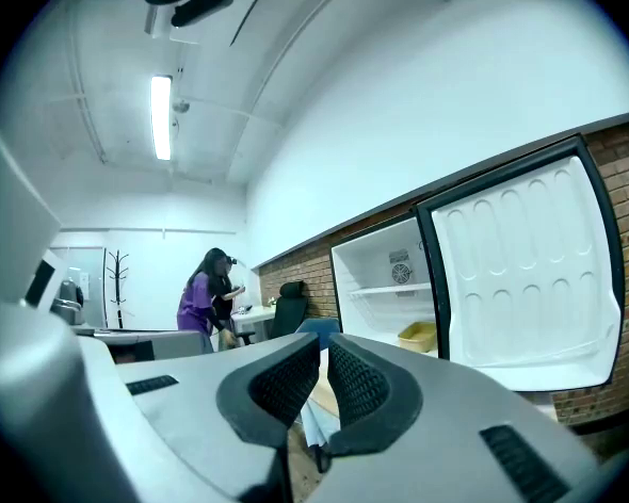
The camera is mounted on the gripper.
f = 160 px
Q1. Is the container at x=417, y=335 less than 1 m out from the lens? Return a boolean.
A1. true

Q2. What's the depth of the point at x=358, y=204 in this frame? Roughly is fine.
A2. 1.0 m

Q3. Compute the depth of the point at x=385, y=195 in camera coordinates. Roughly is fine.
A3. 0.8 m

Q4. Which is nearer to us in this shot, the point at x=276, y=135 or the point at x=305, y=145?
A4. the point at x=305, y=145

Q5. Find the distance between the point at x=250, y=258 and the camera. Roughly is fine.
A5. 3.0 m

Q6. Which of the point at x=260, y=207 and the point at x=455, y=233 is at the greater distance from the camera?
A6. the point at x=260, y=207

